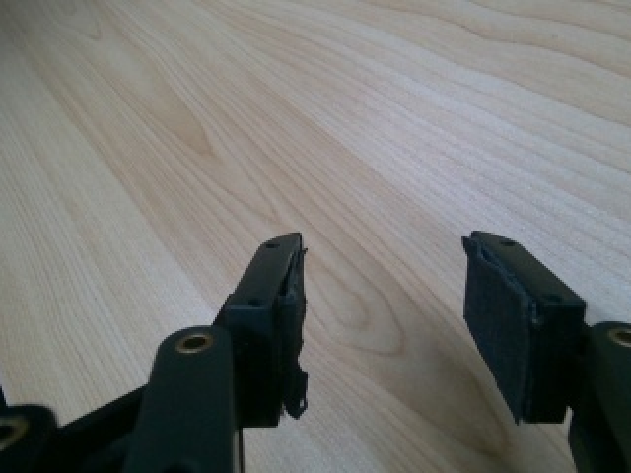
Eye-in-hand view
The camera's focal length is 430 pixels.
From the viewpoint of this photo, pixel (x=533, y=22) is 15.7cm away.
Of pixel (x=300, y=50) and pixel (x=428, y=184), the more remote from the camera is pixel (x=300, y=50).
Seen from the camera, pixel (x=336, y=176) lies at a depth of 15.9cm.
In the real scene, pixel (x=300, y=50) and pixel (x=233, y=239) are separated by 9.6cm, point to point.
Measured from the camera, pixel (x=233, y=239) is 16.2cm away.
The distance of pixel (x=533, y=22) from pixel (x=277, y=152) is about 11.1cm.
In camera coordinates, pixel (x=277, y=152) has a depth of 17.4cm.
